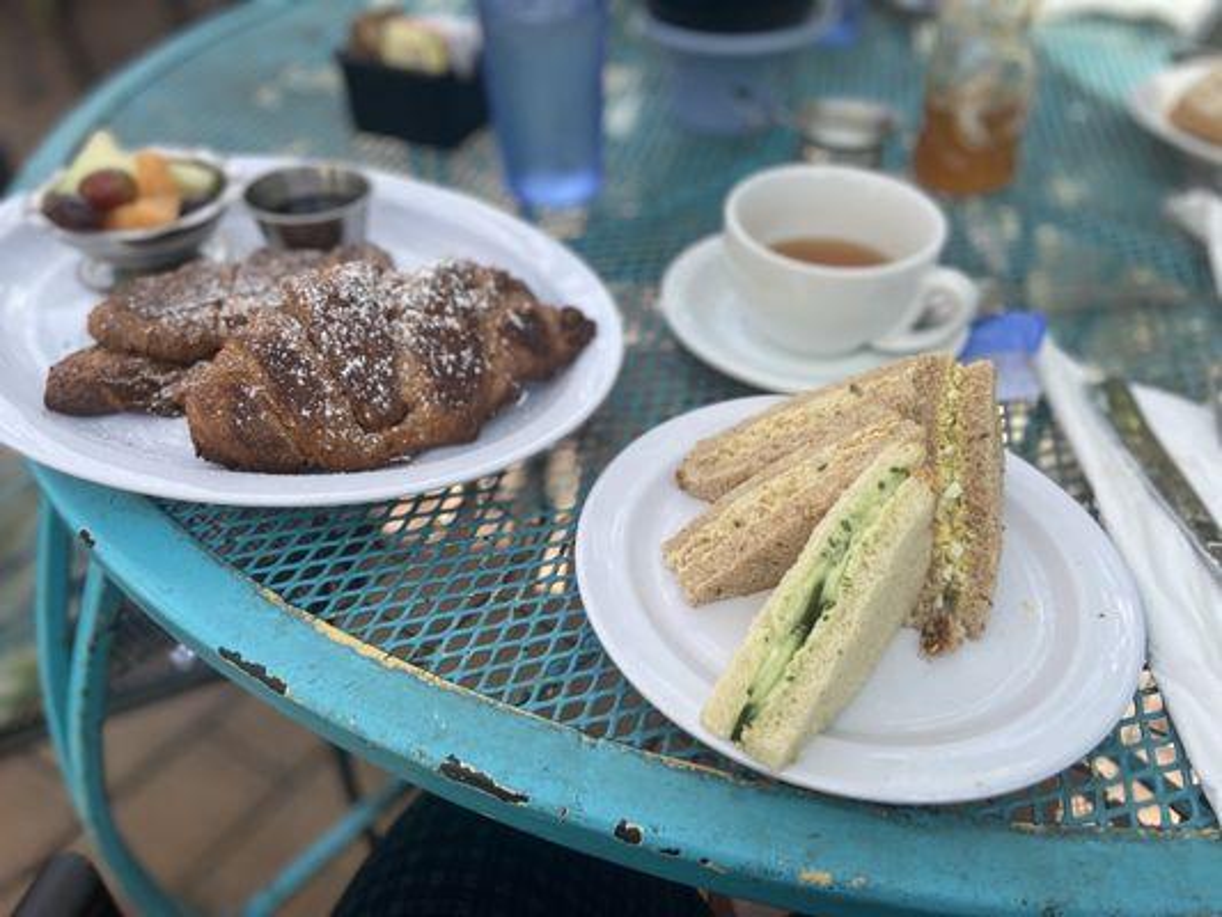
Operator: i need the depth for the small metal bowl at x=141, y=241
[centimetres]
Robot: ~74.7 centimetres
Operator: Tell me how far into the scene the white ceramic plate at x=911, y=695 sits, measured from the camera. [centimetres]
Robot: ~56.9 centimetres
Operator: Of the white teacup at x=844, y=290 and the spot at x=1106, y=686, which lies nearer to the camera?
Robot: the spot at x=1106, y=686
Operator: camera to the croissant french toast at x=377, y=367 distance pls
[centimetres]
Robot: ~64.5 centimetres
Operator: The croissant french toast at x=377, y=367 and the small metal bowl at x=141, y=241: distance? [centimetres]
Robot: ~18.1 centimetres
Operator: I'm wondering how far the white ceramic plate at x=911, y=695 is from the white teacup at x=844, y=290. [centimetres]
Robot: ~22.0 centimetres
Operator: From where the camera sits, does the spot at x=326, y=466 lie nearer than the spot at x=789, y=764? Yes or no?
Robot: no
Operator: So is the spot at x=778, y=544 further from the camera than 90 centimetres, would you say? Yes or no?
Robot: no
